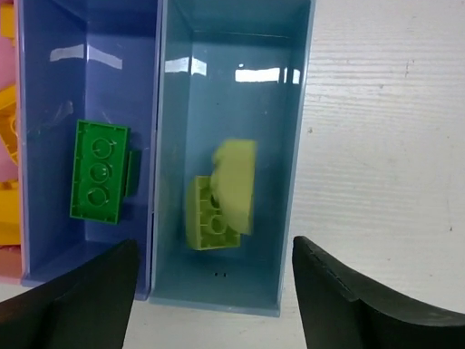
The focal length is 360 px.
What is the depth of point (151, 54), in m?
0.24
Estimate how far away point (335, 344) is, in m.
0.09
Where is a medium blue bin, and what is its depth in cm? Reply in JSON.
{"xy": [235, 46], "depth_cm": 24.0}
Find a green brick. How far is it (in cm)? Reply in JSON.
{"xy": [101, 142], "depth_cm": 22.7}
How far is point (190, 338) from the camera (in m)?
0.29
